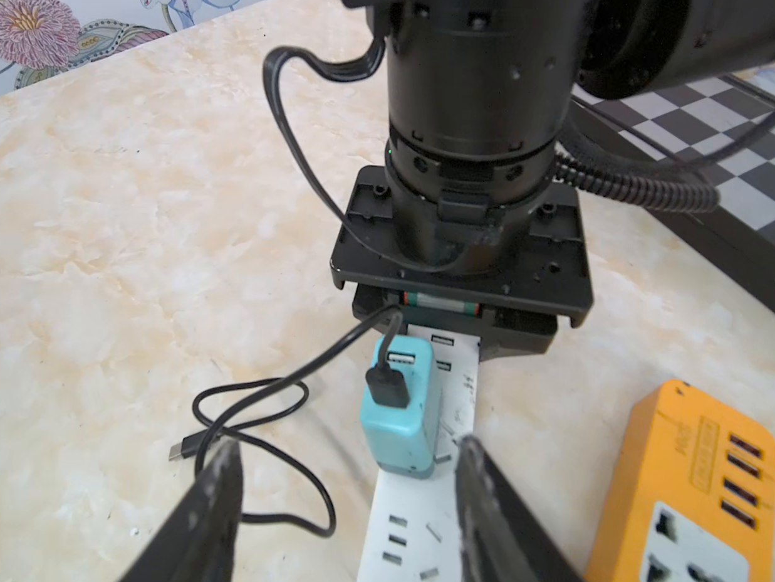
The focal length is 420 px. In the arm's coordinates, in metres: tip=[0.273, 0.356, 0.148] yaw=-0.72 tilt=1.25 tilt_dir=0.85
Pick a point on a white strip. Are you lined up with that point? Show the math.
White strip: at (410, 577)
Where the gripper would land if lowered straight down: (353, 572)
Gap right in the picture: about 0.023 m
Gap up in the picture: about -0.005 m
Picture right, in the arm's axes = (cos(yaw), sin(yaw)) = (cos(-0.72), sin(-0.72)) = (0.752, -0.659)
Picture up, in the arm's axes = (-sin(yaw), cos(yaw)) = (0.659, 0.752)
Move = gap right * picture right + gap up * picture up = 0.023 * (0.752, -0.659) + (-0.005) * (0.659, 0.752) = (0.014, -0.019) m
New position = tip + move = (0.273, 0.356) + (0.014, -0.019) = (0.287, 0.337) m
Distance to move = sqrt(0.014^2 + (-0.019)^2) = 0.024 m
Lined up (within 0.02 m)? 0.024 >= 0.02, so no
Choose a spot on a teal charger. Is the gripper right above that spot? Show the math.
Teal charger: at (401, 430)
Where the gripper would land if lowered straight down: (353, 572)
Gap right in the picture: about 0.020 m
Gap up in the picture: about 0.033 m
Picture right, in the arm's axes = (cos(yaw), sin(yaw)) = (cos(-0.72), sin(-0.72)) = (0.752, -0.659)
Picture up, in the arm's axes = (-sin(yaw), cos(yaw)) = (0.659, 0.752)
Move = gap right * picture right + gap up * picture up = 0.020 * (0.752, -0.659) + 0.033 * (0.659, 0.752) = (0.037, 0.012) m
New position = tip + move = (0.273, 0.356) + (0.037, 0.012) = (0.310, 0.368) m
Distance to move = sqrt(0.037^2 + 0.012^2) = 0.039 m
Lined up (within 0.02 m)? 0.039 >= 0.02, so no
